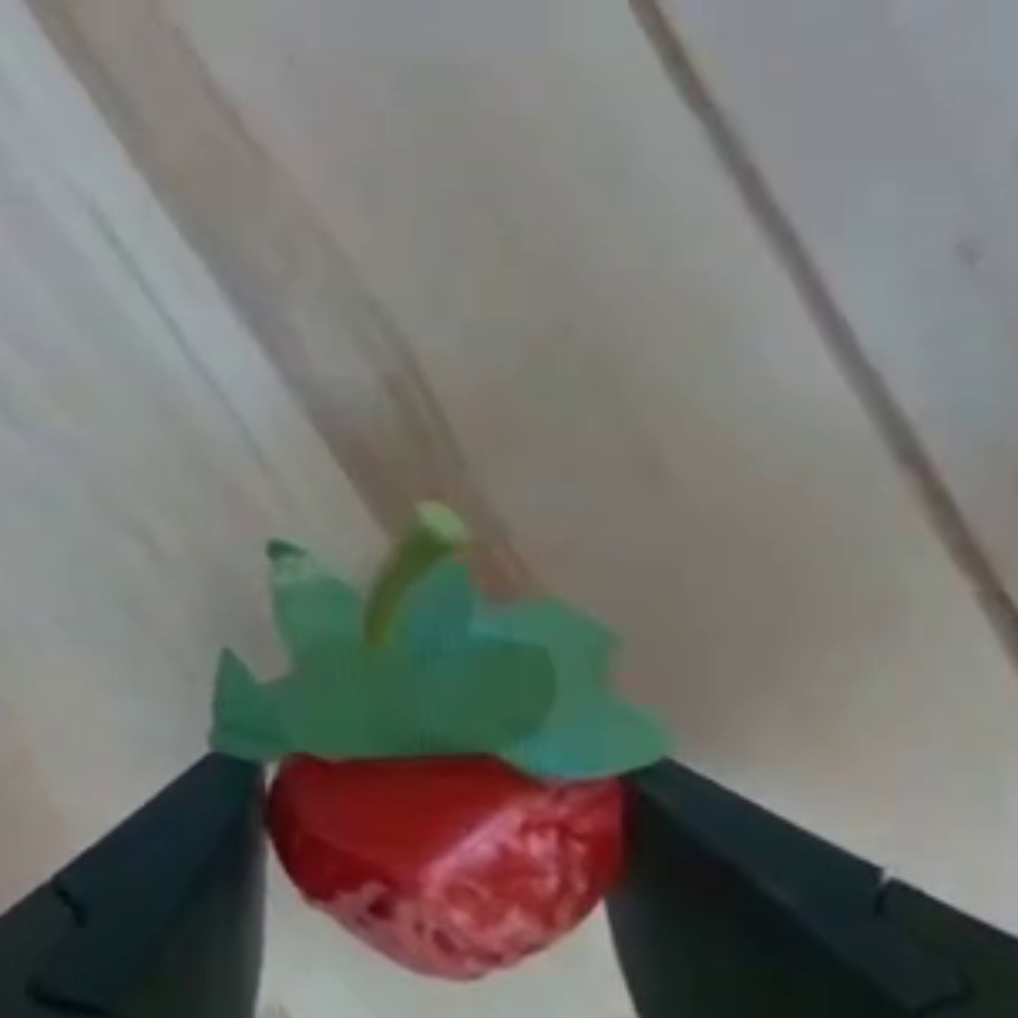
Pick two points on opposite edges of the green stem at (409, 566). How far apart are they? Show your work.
Actual size ≈ 1.4 cm
Edge pixels: (363, 623), (452, 514)
Apparent size = sqrt((452 - 363)^2 + (623 - 514)^2) = 141 px
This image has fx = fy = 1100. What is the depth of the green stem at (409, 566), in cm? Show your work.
Distance from the camera = focal length * actual size / apparent size = 1100 * 1.4 / 141 = 10.9 cm
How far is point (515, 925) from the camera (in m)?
0.089
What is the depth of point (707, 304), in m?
0.099
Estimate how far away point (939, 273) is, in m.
0.095
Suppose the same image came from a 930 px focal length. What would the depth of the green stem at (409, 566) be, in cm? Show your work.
Distance from the camera = focal length * actual size / apparent size = 930 * 1.4 / 141 = 9.2 cm
